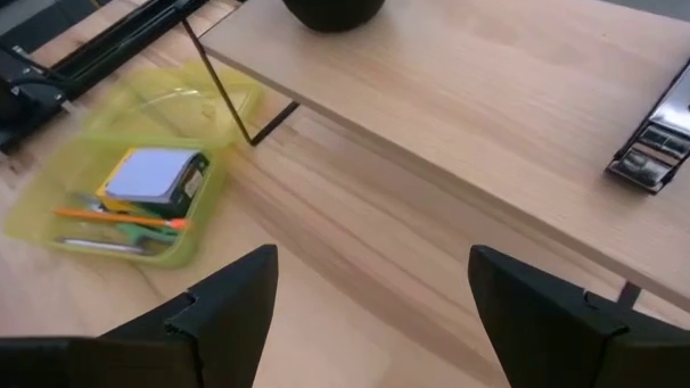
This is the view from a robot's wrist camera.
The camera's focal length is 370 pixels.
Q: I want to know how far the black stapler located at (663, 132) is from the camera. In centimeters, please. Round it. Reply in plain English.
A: The z-distance from the camera to the black stapler located at (663, 132) is 18 centimetres.
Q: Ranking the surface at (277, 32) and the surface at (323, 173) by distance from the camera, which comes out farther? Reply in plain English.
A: Comparing the surface at (323, 173) and the surface at (277, 32), the more distant object is the surface at (323, 173).
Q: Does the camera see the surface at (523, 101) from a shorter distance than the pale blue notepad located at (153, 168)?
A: yep
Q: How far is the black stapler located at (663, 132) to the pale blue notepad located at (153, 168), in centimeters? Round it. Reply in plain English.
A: The straight-line distance between the black stapler located at (663, 132) and the pale blue notepad located at (153, 168) is 42 centimetres.
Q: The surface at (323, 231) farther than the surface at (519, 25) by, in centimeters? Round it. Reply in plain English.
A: Relative to the camera, the surface at (323, 231) is deeper than the surface at (519, 25) by 10 centimetres.
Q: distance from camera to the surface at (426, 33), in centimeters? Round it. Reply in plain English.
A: The distance from the camera to the surface at (426, 33) is 29 centimetres.
